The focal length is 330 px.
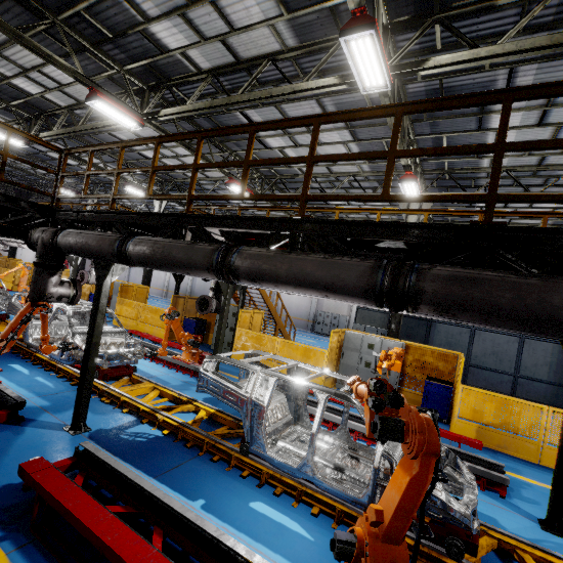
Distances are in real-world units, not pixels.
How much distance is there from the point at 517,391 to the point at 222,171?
17156 mm

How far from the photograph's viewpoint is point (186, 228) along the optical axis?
5.09 meters

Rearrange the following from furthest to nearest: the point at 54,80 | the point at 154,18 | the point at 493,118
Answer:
1. the point at 54,80
2. the point at 493,118
3. the point at 154,18

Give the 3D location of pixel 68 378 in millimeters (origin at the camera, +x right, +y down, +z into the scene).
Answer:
(-5582, 2528, 8213)

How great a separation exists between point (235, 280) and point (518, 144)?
318cm

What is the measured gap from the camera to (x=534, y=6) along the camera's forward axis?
635cm

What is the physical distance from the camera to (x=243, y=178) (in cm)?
469

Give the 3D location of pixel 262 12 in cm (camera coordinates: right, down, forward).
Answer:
(-44, -587, 725)

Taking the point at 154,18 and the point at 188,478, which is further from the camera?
the point at 154,18

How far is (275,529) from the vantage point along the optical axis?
444cm

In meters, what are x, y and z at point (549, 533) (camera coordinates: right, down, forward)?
(4.47, 4.24, 5.67)

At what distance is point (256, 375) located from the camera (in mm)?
5672

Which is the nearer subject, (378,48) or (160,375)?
(378,48)

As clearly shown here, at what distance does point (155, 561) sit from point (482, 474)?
664cm

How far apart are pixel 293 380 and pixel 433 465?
2.91 m

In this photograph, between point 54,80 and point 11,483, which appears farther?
point 54,80

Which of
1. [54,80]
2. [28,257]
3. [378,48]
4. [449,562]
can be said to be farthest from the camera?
[28,257]

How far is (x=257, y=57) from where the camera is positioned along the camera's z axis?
339 inches

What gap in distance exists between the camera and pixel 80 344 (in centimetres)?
798

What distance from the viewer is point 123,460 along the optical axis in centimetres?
531

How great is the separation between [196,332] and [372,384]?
1381 centimetres

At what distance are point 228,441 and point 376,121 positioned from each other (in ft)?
33.7

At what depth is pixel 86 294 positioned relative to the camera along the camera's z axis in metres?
19.7
